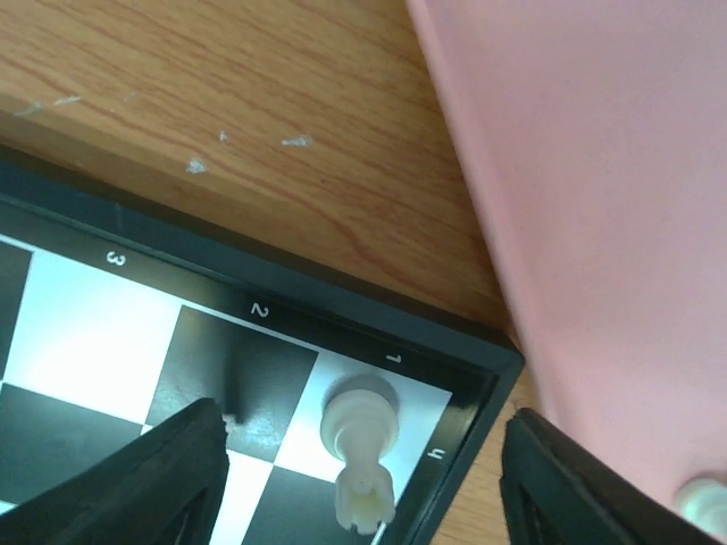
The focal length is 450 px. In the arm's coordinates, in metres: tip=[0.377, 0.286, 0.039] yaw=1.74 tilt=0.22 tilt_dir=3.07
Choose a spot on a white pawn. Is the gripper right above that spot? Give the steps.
White pawn: at (359, 426)
Going straight down, the gripper lands at: (369, 429)
Gap right in the image ≈ -0.002 m
Gap up in the image ≈ -0.001 m
Image right, in the arm's axes = (cos(yaw), sin(yaw)) = (cos(1.74), sin(1.74)) = (-0.168, 0.986)
Image up, in the arm's axes = (-sin(yaw), cos(yaw)) = (-0.986, -0.168)
Move = gap right × image right + gap up × image up = -0.002 × (-0.168, 0.986) + (-0.001) × (-0.986, -0.168) = (0.001, -0.002) m
Target = tip + move = (0.377, 0.286) + (0.001, -0.002) = (0.378, 0.284) m
Distance to move = √(0.001² + (-0.002)²) = 0.002 m
Lined up (within 0.02 m)? 0.002 < 0.02, so yes
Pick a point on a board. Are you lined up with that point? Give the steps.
Board: at (132, 311)
Going straight down, the gripper lands at: (369, 429)
Gap right in the image ≈ -0.051 m
Gap up in the image ≈ 0.024 m
Image right, in the arm's axes = (cos(yaw), sin(yaw)) = (cos(1.74), sin(1.74)) = (-0.168, 0.986)
Image up, in the arm's axes = (-sin(yaw), cos(yaw)) = (-0.986, -0.168)
Move = gap right × image right + gap up × image up = -0.051 × (-0.168, 0.986) + 0.024 × (-0.986, -0.168) = (-0.015, -0.054) m
Target = tip + move = (0.377, 0.286) + (-0.015, -0.054) = (0.362, 0.232) m
Distance to move = √((-0.015)² + (-0.054)²) = 0.056 m
Lined up (within 0.02 m)? 0.056 ≥ 0.02, so no
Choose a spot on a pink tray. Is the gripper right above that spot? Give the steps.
Pink tray: at (584, 107)
Going straight down, the gripper lands at: (369, 429)
Gap right in the image ≈ 0.050 m
Gap up in the image ≈ 0.068 m
Image right, in the arm's axes = (cos(yaw), sin(yaw)) = (cos(1.74), sin(1.74)) = (-0.168, 0.986)
Image up, in the arm's axes = (-sin(yaw), cos(yaw)) = (-0.986, -0.168)
Move = gap right × image right + gap up × image up = 0.050 × (-0.168, 0.986) + 0.068 × (-0.986, -0.168) = (-0.075, 0.038) m
Target = tip + move = (0.377, 0.286) + (-0.075, 0.038) = (0.302, 0.324) m
Distance to move = √((-0.075)² + 0.038²) = 0.084 m
Lined up (within 0.02 m)? 0.084 ≥ 0.02, so no
